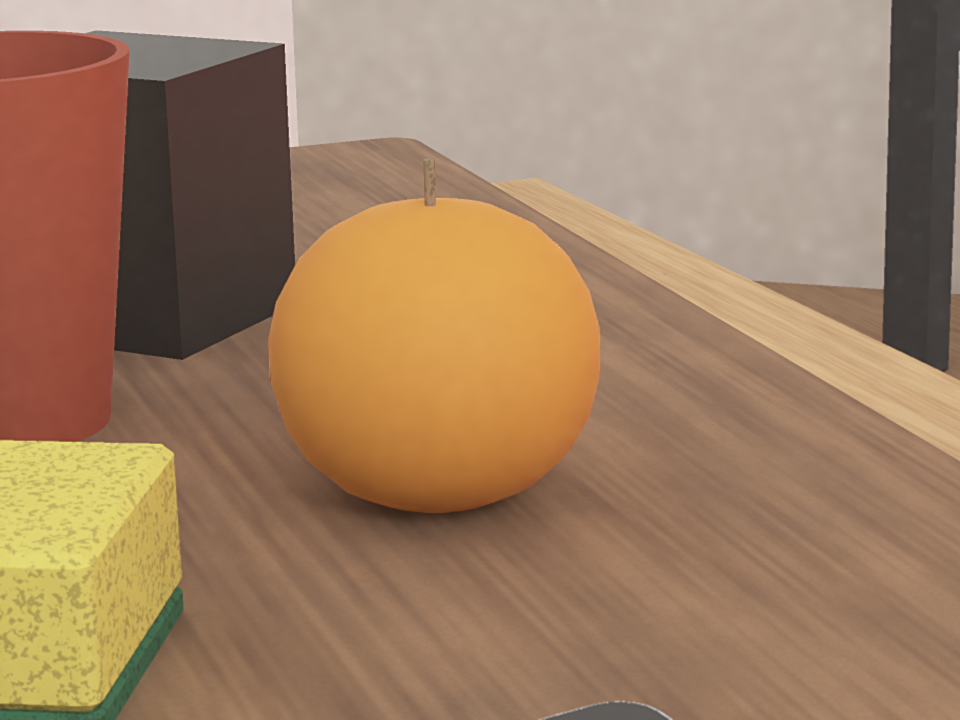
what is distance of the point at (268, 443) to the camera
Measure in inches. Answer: 23.3 inches
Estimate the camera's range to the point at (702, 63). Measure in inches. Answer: 125.7 inches
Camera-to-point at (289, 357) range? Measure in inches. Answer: 20.6 inches
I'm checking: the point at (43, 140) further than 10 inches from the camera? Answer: yes
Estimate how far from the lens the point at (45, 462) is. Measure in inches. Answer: 18.7 inches
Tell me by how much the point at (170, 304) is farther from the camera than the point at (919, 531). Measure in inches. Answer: 5.1 inches
